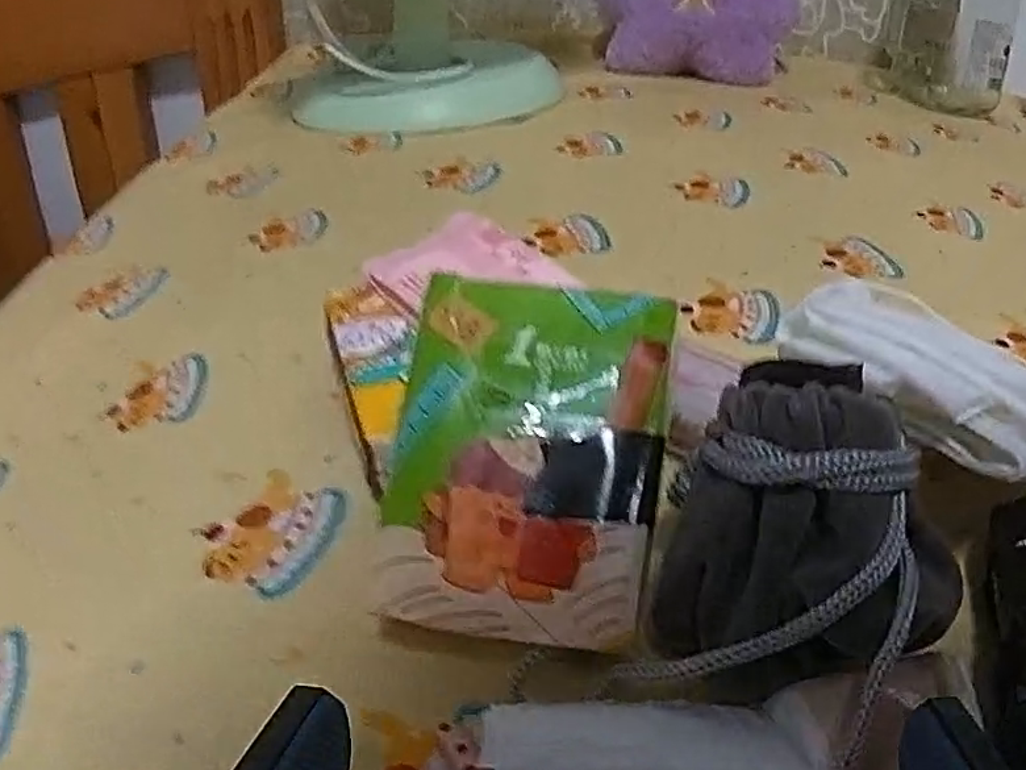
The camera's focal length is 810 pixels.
The real-world width of the green packet near (536, 411) is close to 5 centimetres.
Given the white cloth near (967, 399) and the pink packet near (470, 245), the farther one from the lens is the pink packet.
